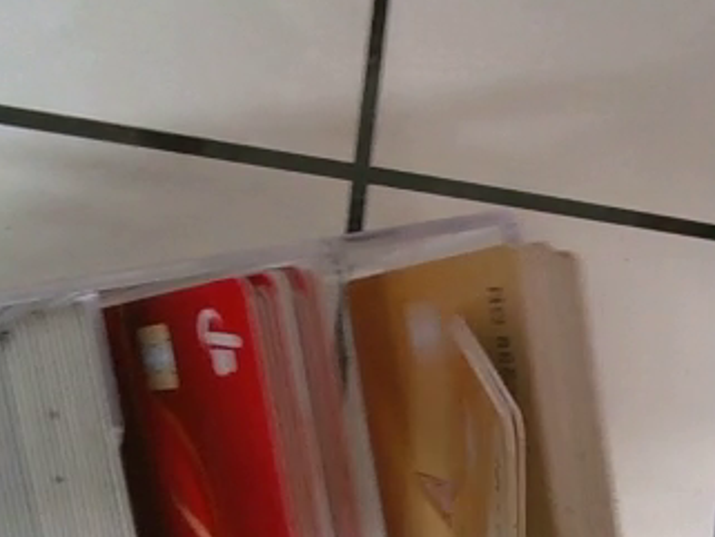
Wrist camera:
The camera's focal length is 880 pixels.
The camera sees the spot at (219, 10) at a depth of 20 centimeters.
The camera sees the spot at (700, 23) at a depth of 21 centimeters.
The camera sees the spot at (81, 337) at a depth of 12 centimeters.
The camera sees the spot at (83, 288) at a depth of 19 centimeters.
The camera sees the spot at (283, 30) at a depth of 20 centimeters.
The camera sees the spot at (136, 150) at a depth of 20 centimeters.
